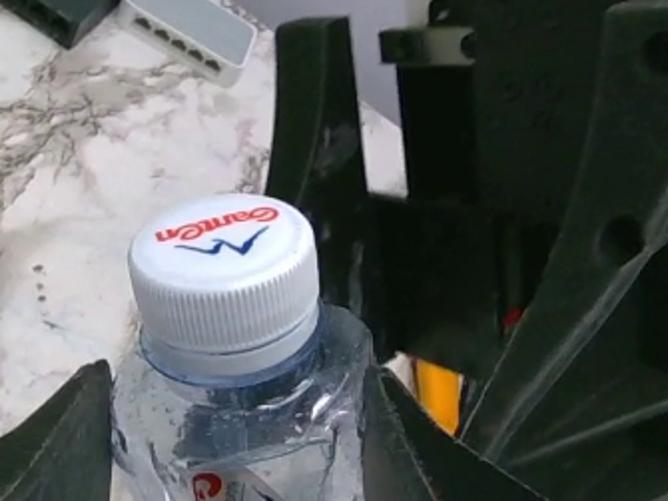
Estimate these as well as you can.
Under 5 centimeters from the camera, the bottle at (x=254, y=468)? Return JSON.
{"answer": false}

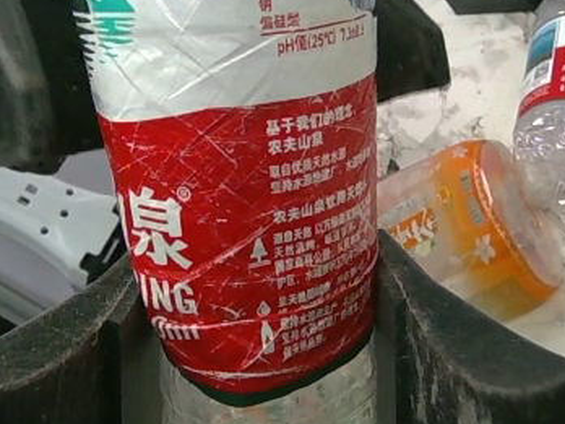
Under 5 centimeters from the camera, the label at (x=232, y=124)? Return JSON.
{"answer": false}

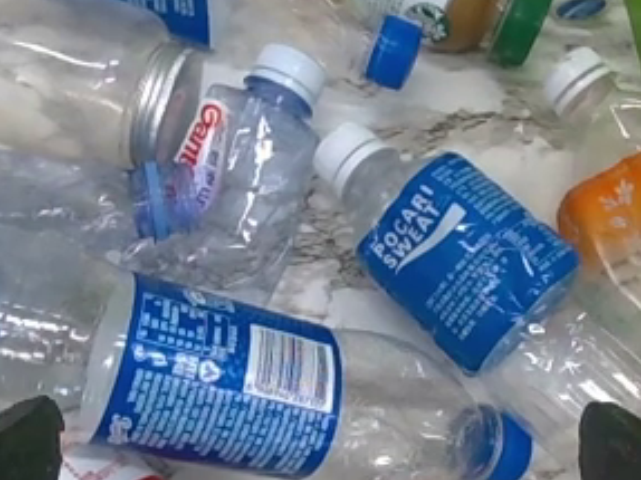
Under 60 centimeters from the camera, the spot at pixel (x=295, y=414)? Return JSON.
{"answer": true}

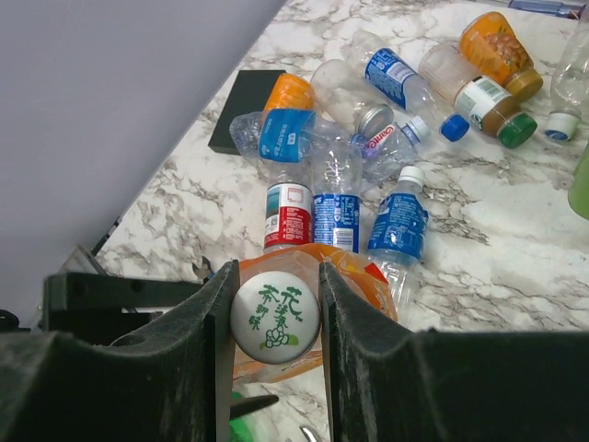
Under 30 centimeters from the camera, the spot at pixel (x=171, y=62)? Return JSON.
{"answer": false}

